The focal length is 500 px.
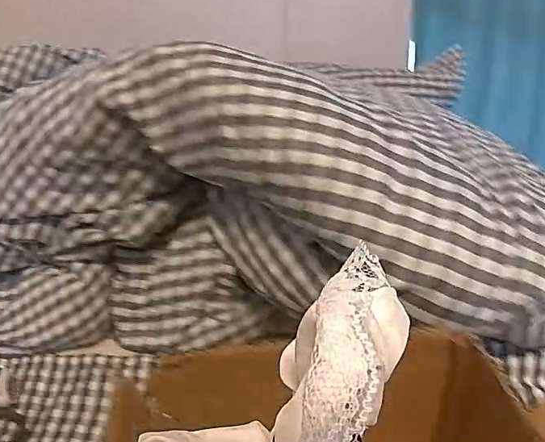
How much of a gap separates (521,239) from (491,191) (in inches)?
1.98

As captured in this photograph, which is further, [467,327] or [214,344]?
[214,344]

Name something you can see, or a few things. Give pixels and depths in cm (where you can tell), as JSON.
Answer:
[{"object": "box", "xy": [484, 423], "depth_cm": 29.2}, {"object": "white lace-trimmed cloth", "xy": [338, 390]}]

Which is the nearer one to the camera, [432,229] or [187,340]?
[432,229]

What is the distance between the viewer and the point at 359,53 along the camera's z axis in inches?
51.39

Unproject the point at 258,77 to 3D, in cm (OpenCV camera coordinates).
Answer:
(-1.3, -12.3, 41.3)

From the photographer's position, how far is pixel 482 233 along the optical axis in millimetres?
359

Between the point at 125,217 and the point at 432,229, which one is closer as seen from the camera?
the point at 432,229

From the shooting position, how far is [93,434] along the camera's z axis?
1.491 feet

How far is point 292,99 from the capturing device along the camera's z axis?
1.311 ft

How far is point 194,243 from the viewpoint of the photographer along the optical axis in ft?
1.79

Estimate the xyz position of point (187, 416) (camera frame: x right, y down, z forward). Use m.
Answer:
(-0.064, 0.141, 0.343)

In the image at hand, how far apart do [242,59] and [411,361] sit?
29.3cm

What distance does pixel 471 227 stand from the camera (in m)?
0.36

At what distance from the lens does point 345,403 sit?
93mm

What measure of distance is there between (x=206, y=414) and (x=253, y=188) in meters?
0.19

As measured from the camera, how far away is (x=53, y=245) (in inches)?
21.57

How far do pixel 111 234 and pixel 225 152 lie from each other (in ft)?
0.61
